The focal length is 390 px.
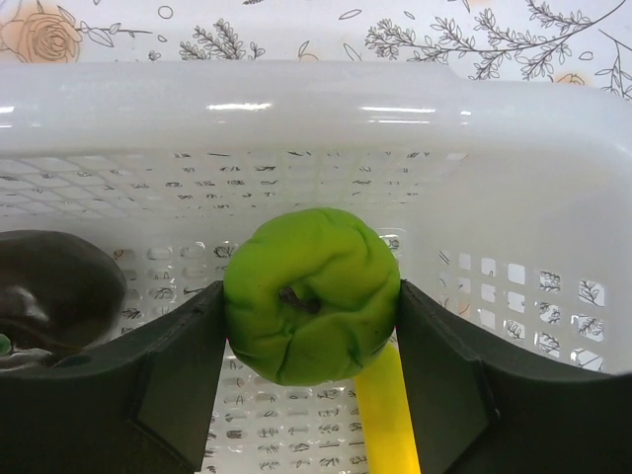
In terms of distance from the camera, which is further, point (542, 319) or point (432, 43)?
point (432, 43)

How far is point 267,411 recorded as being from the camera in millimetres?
198

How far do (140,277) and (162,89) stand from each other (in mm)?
125

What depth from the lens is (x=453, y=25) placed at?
18.3 centimetres

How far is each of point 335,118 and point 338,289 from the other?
5.7 centimetres

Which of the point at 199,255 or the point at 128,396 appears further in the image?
the point at 199,255

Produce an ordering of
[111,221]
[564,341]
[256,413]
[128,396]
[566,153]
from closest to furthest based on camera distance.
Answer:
[128,396] < [566,153] < [564,341] < [111,221] < [256,413]

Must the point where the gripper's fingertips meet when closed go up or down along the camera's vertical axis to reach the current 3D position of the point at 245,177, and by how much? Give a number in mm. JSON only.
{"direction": "up", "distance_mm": 39}

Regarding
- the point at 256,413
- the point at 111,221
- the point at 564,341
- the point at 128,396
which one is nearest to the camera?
the point at 128,396

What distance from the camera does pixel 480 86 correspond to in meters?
0.09

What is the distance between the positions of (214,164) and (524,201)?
0.302 feet

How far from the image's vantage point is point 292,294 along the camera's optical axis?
0.401 feet

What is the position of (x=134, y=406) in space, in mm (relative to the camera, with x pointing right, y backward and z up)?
(-33, -70, -30)

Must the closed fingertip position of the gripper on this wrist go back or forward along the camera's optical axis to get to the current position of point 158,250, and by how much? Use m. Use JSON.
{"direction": "forward", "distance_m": 0.034}

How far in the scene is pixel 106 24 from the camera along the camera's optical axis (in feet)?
0.57

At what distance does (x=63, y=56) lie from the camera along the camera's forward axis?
0.576ft

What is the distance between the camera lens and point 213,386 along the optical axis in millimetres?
123

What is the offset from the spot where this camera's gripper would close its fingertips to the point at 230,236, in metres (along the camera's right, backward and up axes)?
(-0.039, -0.034, 0.021)

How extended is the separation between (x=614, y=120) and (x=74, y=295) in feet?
0.54

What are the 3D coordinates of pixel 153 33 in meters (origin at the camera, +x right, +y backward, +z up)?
(-0.075, -0.176, 0.096)

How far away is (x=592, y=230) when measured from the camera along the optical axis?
104mm

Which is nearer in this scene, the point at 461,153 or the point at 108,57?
the point at 461,153

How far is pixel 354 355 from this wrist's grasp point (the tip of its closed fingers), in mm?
32

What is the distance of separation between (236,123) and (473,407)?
2.99 inches

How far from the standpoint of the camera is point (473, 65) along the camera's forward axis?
0.19m

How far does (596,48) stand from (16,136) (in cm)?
24.0

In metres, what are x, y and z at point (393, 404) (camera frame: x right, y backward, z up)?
(0.033, -0.166, -0.070)
